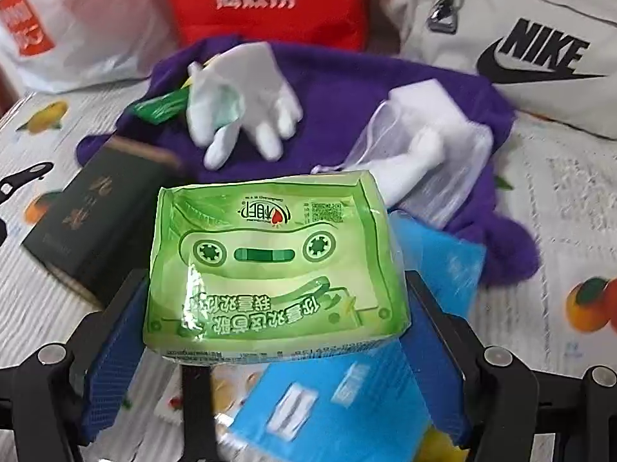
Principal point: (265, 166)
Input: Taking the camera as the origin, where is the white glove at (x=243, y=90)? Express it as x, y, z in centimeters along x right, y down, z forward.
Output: -3.0, -7.6, 36.3
